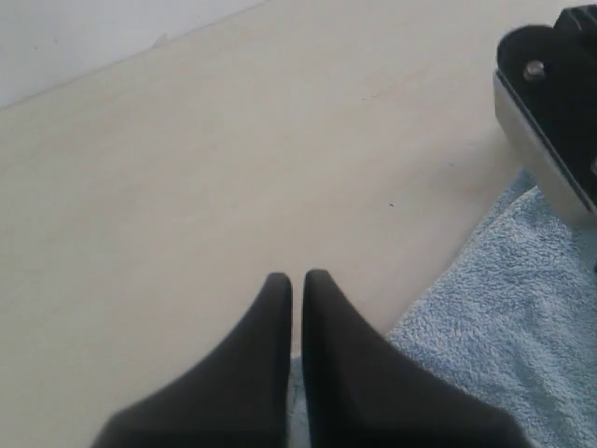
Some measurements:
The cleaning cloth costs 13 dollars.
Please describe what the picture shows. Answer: The picture shows a pale beige tabletop with a blue-grey cloth at the lower right, a black and grey object at the right edge, and dark gripper fingers at the bottom.
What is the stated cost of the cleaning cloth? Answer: The stated cost of the cleaning cloth is 13 dollars.
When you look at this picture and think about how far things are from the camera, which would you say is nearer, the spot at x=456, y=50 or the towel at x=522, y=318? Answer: towel at x=522, y=318
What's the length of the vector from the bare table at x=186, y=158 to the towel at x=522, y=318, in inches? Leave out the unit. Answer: 11.8
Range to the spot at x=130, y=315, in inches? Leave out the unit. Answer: 12.6
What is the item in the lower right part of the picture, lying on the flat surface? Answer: It is a blue-grey cloth that resembles a towel.
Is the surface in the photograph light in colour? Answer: Yes, the surface is light in colour.
